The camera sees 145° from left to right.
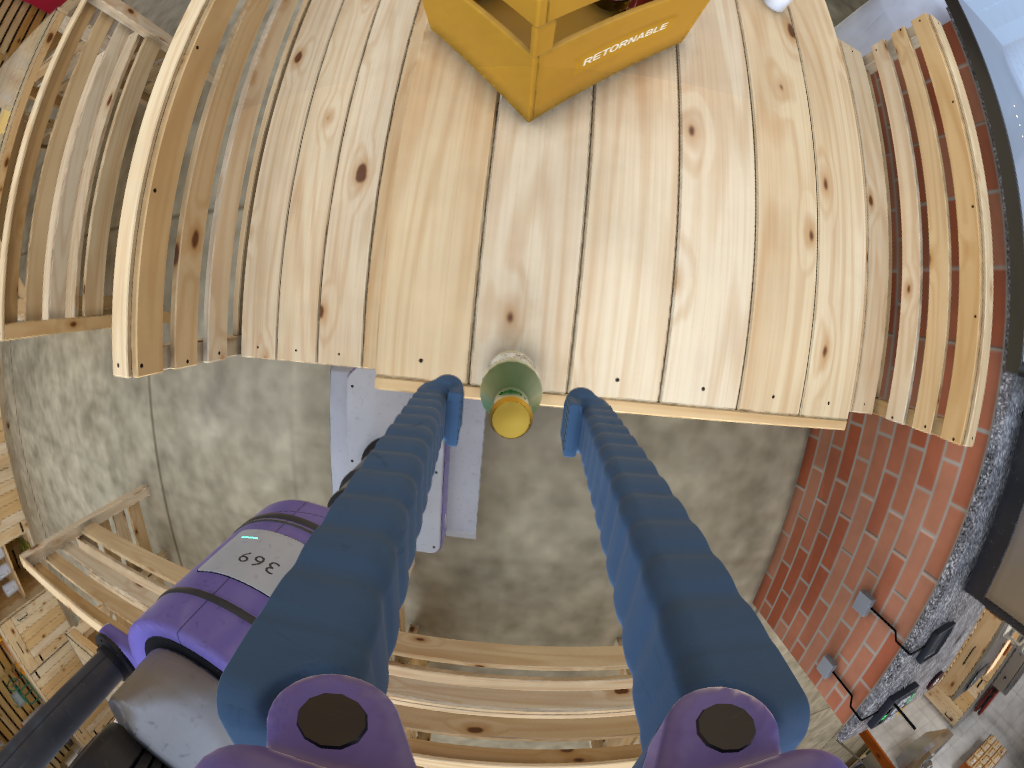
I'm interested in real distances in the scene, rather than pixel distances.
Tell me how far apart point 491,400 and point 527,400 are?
3.2 cm

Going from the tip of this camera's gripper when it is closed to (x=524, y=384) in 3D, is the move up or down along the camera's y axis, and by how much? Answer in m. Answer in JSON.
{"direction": "up", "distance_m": 0.022}

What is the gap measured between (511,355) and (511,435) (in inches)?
6.26

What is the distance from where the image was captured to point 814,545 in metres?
1.19

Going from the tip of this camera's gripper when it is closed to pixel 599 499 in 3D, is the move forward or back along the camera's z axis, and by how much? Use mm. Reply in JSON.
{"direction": "back", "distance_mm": 136}

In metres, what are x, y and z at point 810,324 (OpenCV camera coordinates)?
(0.451, -0.090, 0.491)

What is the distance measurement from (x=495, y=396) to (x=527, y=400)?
2.6 centimetres

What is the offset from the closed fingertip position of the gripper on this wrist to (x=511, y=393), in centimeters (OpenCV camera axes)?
(-0.1, -1.5, 0.7)

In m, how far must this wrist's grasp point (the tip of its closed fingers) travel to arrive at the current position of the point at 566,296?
0.24

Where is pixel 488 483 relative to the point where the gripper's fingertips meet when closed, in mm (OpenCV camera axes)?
(-82, 323, 1074)

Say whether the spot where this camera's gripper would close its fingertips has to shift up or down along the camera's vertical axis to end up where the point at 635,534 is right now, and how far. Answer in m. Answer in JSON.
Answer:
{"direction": "down", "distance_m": 0.021}

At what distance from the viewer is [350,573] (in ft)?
0.24

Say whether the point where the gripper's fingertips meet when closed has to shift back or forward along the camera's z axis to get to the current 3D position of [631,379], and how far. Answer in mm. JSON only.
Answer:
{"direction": "forward", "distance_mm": 203}

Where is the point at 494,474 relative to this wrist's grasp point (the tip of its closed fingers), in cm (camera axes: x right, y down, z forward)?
(-6.1, 28.9, 106.8)

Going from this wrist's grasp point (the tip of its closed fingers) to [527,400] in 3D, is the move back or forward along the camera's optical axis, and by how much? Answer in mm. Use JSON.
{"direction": "forward", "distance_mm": 27}

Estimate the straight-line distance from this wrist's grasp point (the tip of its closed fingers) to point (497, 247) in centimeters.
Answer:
26.0

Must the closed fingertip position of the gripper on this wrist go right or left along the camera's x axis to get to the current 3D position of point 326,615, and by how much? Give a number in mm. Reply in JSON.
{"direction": "left", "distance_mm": 34}

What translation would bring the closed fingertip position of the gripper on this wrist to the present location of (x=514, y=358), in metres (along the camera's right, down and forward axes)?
(0.002, -0.048, 0.101)

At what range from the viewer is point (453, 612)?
1.48m

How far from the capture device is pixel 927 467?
0.72 m
